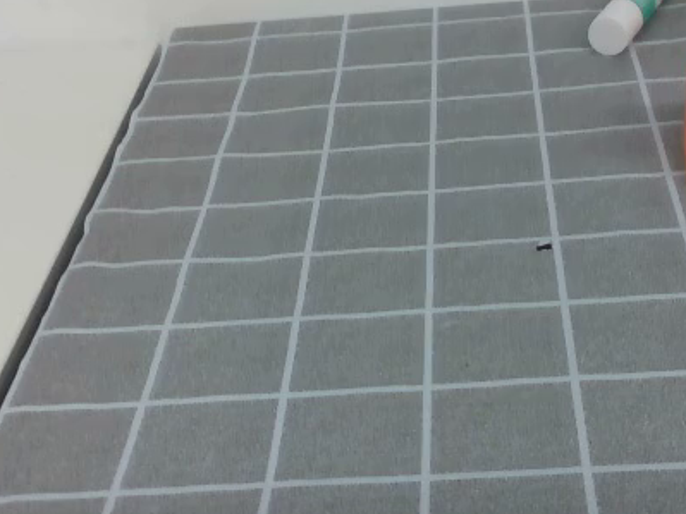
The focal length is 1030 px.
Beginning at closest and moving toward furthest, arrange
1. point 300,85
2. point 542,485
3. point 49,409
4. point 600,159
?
point 542,485, point 49,409, point 600,159, point 300,85

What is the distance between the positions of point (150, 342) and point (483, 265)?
133 mm

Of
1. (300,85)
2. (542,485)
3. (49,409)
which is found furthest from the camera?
(300,85)

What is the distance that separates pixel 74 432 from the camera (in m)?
0.368

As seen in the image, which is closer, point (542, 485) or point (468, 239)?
point (542, 485)

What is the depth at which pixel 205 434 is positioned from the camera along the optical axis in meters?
0.357

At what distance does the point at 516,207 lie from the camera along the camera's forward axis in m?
0.437

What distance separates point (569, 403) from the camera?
0.340 meters

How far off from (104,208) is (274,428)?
0.579 feet

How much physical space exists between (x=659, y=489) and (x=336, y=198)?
0.210 m

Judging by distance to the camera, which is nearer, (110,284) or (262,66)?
(110,284)

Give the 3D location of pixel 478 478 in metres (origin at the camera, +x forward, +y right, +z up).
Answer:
(0.321, 0.043, -0.070)

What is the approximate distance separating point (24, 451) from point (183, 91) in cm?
25.8

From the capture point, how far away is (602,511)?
0.302 meters

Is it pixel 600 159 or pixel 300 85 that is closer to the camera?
pixel 600 159

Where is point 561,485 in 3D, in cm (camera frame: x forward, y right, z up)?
(31.3, 6.7, -7.0)

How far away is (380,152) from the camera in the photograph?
48.9 cm

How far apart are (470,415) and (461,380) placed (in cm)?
1.8

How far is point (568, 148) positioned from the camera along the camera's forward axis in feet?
1.533

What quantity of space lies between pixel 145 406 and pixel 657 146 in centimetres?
24.8

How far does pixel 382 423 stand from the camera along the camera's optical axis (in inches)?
13.67

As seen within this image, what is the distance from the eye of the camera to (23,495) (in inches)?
13.66

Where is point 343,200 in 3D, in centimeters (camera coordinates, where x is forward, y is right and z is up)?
(46.2, 0.0, 2.5)
